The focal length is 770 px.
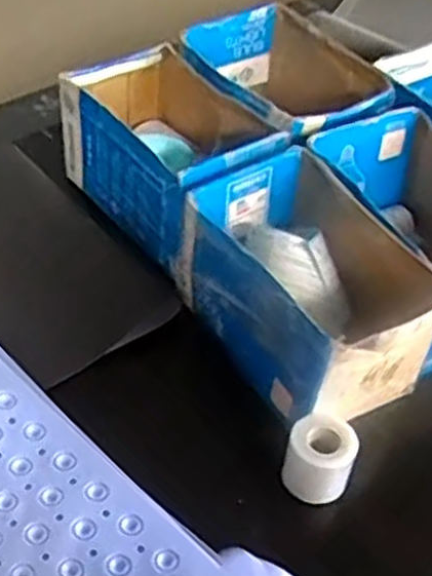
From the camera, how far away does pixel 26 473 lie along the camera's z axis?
2.406ft

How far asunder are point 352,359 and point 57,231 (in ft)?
1.54

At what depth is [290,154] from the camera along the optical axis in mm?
942

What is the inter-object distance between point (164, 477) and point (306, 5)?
1.08 m

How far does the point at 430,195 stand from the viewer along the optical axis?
3.405ft

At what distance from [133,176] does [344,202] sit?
26.7 centimetres

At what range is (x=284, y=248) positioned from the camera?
2.889ft

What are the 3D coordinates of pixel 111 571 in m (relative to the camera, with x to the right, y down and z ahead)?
(-0.094, 0.256, 0.663)

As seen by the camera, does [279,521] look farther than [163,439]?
No

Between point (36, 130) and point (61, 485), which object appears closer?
point (61, 485)

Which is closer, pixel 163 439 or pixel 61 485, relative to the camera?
pixel 61 485

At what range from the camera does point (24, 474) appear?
73.1cm

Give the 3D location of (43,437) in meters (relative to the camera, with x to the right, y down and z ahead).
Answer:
(-0.177, 0.153, 0.767)

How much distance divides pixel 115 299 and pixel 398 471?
0.43 meters

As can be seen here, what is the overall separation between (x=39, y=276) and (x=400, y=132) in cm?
49.6

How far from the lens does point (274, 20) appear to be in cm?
122.5

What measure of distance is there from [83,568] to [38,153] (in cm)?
74.9

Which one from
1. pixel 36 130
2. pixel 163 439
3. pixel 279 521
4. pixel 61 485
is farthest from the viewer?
pixel 36 130

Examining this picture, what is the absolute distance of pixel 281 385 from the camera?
32.20 inches

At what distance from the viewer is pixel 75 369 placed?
994mm

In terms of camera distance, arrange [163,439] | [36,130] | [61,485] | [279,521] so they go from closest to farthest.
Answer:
[61,485] → [279,521] → [163,439] → [36,130]

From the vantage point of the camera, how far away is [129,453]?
93.9cm

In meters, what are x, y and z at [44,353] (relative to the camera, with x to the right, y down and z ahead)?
(-0.228, 0.087, 1.005)
